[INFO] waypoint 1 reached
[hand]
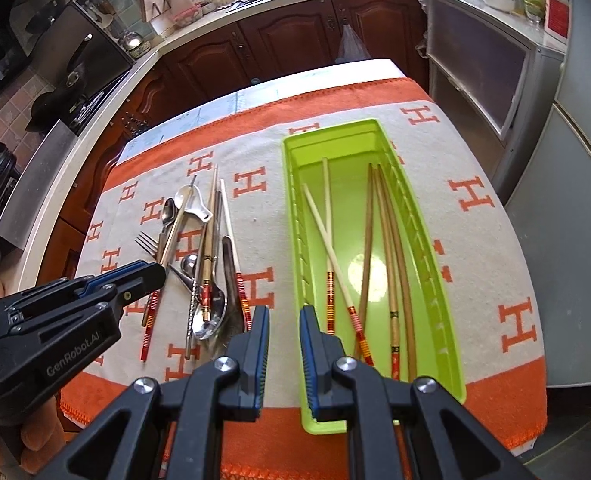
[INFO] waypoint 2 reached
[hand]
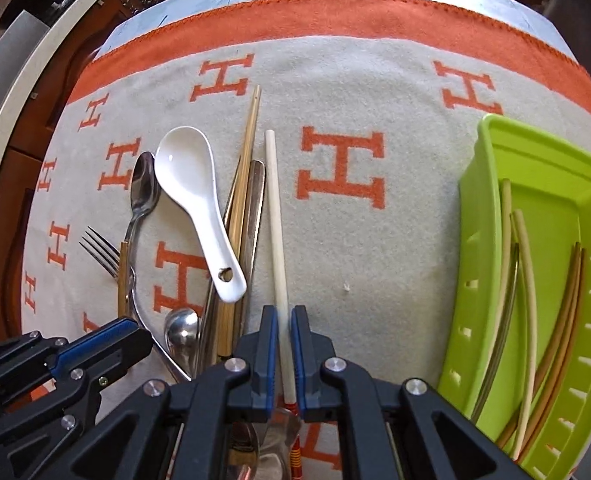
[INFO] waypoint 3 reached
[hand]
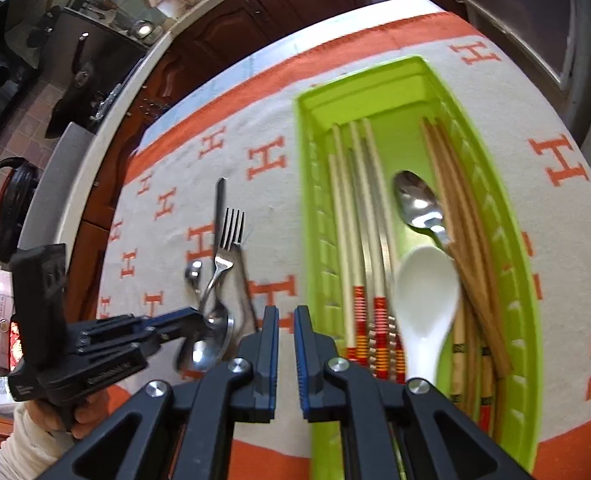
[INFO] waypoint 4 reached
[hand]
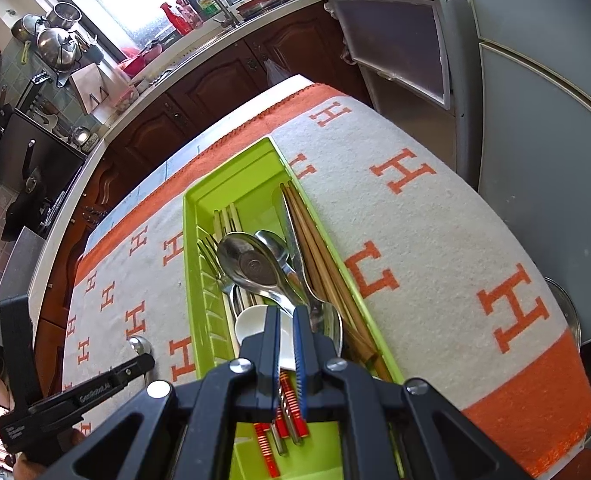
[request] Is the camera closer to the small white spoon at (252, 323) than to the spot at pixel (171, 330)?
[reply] yes
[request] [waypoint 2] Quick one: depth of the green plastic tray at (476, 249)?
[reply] I'd estimate 4 inches.
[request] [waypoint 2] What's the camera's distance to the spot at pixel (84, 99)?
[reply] It's roughly 8 inches from the lens.
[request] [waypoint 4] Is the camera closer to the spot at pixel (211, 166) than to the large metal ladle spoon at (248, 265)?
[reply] no
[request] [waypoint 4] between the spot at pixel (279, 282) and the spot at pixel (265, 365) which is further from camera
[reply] the spot at pixel (279, 282)
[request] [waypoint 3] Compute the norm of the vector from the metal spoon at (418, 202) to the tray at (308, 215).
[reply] Roughly 3 inches in a straight line.
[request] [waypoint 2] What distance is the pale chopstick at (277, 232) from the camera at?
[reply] Roughly 5 inches.
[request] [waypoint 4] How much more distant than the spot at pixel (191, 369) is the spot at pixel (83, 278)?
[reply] The spot at pixel (83, 278) sits 9 inches further back.
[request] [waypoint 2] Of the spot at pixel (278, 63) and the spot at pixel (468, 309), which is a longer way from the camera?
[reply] The spot at pixel (278, 63) is the farther one.
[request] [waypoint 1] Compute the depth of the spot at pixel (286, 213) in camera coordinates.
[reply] I'd say 12 inches.
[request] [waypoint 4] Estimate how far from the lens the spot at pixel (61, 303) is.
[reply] The depth is 18 inches.
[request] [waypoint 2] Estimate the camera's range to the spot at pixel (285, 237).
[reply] Looks like 5 inches.
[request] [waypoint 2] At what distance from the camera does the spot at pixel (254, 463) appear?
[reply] I'd say 4 inches.
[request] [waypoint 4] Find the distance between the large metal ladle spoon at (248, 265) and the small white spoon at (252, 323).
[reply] It's about 2 inches.
